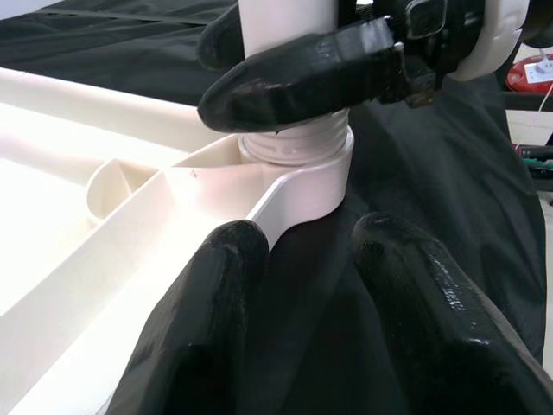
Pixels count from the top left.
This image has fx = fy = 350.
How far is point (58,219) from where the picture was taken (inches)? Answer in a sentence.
The distance from the camera to point (58,219) is 7.1 in.
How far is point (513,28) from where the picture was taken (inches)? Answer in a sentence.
The distance from the camera to point (513,28) is 4.3 in.
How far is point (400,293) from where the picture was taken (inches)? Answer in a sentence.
The distance from the camera to point (400,293) is 2.8 in.
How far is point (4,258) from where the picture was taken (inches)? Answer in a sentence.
The distance from the camera to point (4,258) is 6.4 in.
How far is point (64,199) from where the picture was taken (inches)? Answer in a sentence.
The distance from the camera to point (64,199) is 7.5 in.
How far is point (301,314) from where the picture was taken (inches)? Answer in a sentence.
The distance from the camera to point (301,314) is 5.1 in.
